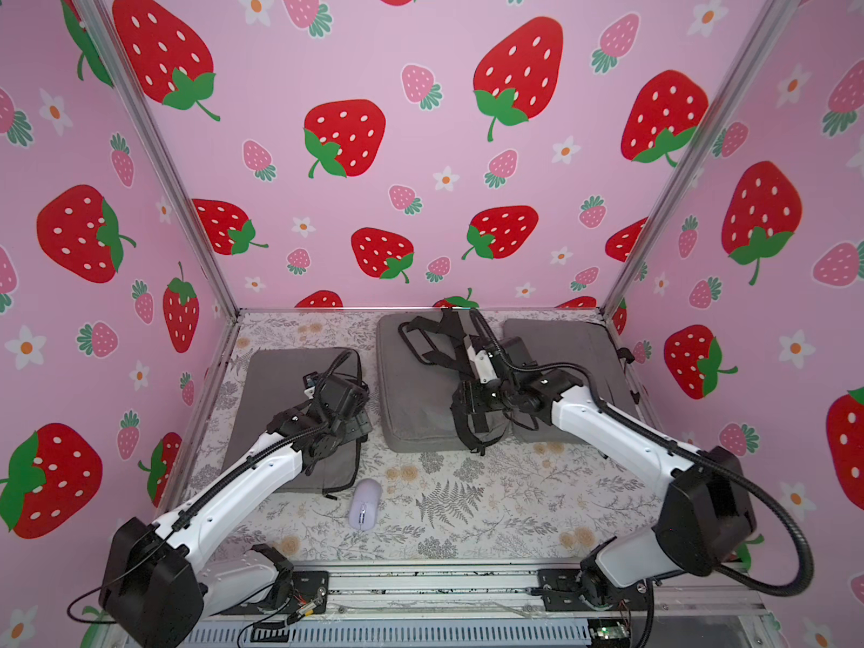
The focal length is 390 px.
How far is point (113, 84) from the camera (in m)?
0.759
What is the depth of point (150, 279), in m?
0.841
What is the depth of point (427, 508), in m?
0.857
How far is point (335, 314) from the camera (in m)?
1.247
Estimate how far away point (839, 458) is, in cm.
61.2
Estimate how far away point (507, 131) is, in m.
0.866
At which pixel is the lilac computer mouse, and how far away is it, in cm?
(366, 496), 85.7 cm
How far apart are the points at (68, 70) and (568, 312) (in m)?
1.289
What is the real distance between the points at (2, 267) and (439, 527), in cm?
85.2
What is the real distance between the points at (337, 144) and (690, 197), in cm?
83.7
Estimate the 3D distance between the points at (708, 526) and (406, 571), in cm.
54.3
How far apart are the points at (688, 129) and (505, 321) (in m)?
0.609
